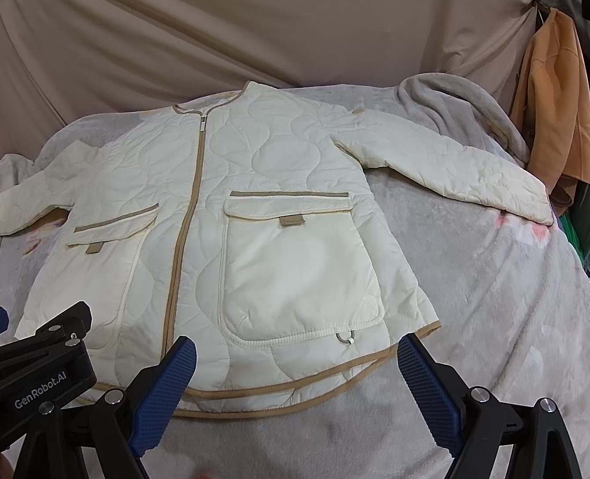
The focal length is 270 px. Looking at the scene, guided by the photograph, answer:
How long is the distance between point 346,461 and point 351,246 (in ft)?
0.699

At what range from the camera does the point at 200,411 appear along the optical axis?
0.628 feet

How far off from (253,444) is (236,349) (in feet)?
0.280

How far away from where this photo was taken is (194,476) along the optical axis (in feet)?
0.498

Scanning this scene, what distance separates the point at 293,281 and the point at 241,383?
0.106 m

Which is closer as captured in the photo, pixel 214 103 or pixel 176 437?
pixel 176 437

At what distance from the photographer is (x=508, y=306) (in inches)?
9.78

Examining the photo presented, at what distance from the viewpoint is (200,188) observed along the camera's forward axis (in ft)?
1.246

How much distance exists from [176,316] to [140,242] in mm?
123

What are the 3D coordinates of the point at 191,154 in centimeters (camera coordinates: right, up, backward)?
(-17.4, 14.8, -42.6)

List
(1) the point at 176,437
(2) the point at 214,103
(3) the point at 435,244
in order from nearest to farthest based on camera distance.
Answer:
(1) the point at 176,437 < (3) the point at 435,244 < (2) the point at 214,103

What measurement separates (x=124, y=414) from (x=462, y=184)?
1.713ft

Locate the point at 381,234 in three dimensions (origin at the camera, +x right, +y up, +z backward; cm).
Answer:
(10.0, 0.7, -30.3)

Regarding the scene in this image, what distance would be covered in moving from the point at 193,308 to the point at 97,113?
65.7cm

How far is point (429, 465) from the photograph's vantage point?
0.485ft

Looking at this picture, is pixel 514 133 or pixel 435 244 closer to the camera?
pixel 435 244

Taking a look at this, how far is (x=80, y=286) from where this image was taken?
24.8cm

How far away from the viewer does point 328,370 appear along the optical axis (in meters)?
0.211

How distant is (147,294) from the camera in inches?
9.91

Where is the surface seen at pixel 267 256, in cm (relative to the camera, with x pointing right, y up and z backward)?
(-2.9, -1.7, -27.8)

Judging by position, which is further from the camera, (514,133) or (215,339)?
(514,133)

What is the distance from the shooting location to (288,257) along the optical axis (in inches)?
10.89

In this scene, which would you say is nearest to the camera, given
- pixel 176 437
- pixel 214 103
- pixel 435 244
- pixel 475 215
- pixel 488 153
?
pixel 176 437
